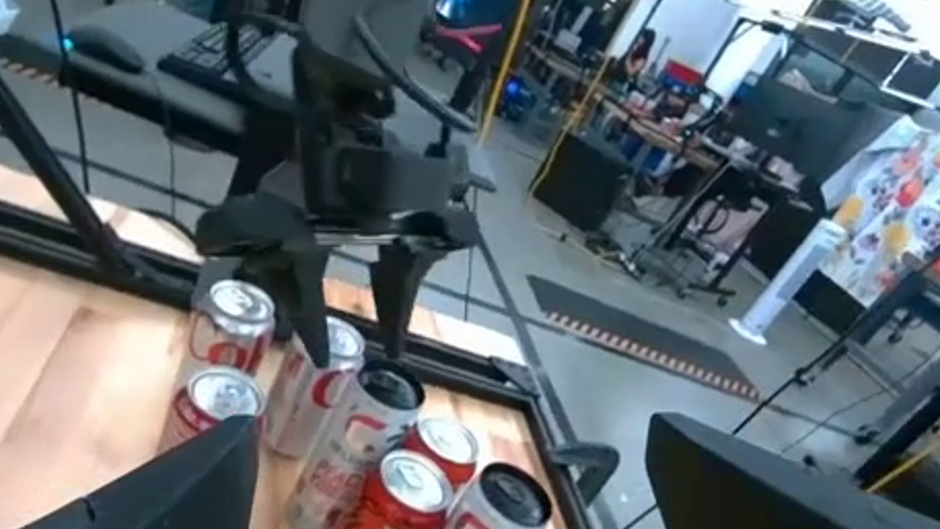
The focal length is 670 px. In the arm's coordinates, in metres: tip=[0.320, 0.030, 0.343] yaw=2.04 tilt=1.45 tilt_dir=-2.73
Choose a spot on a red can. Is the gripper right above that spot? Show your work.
Red can: at (437, 439)
Where the gripper would land: below the image
Offset right in the image ≈ 0.121 m
Offset up in the image ≈ 0.325 m
Image right, in the arm's axes = (cos(yaw), sin(yaw)) = (cos(2.04), sin(2.04)) = (-0.452, 0.892)
Image up, in the arm's axes = (-sin(yaw), cos(yaw)) = (-0.892, -0.452)
Move = offset right * image right + offset up * image up = 0.121 * (-0.452, 0.892) + 0.325 * (-0.892, -0.452) = (-0.345, -0.039) m
Goal = tip + move = (0.320, 0.030) + (-0.345, -0.039) = (-0.025, -0.009) m
Length of the move = sqrt((-0.345)^2 + (-0.039)^2) = 0.347 m
Lined up (within 0.02 m)? 0.347 >= 0.02, so no
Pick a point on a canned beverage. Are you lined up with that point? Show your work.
Canned beverage: at (496, 521)
Where the gripper would land: below the image
Offset right in the image ≈ 0.149 m
Offset up in the image ≈ 0.230 m
Image right, in the arm's axes = (cos(yaw), sin(yaw)) = (cos(2.04), sin(2.04)) = (-0.452, 0.892)
Image up, in the arm's axes = (-sin(yaw), cos(yaw)) = (-0.892, -0.452)
Move = offset right * image right + offset up * image up = 0.149 * (-0.452, 0.892) + 0.230 * (-0.892, -0.452) = (-0.273, 0.029) m
Goal = tip + move = (0.320, 0.030) + (-0.273, 0.029) = (0.047, 0.059) m
Length of the move = sqrt((-0.273)^2 + 0.029^2) = 0.275 m
Lined up (within 0.02 m)? 0.275 >= 0.02, so no
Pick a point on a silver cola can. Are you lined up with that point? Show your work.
Silver cola can: at (369, 422)
Where the gripper would land: below the image
Offset right in the image ≈ 0.061 m
Offset up in the image ≈ 0.299 m
Image right, in the arm's axes = (cos(yaw), sin(yaw)) = (cos(2.04), sin(2.04)) = (-0.452, 0.892)
Image up, in the arm's axes = (-sin(yaw), cos(yaw)) = (-0.892, -0.452)
Move = offset right * image right + offset up * image up = 0.061 * (-0.452, 0.892) + 0.299 * (-0.892, -0.452) = (-0.294, -0.081) m
Goal = tip + move = (0.320, 0.030) + (-0.294, -0.081) = (0.026, -0.051) m
Length of the move = sqrt((-0.294)^2 + (-0.081)^2) = 0.305 m
Lined up (within 0.02 m)? 0.305 >= 0.02, so no
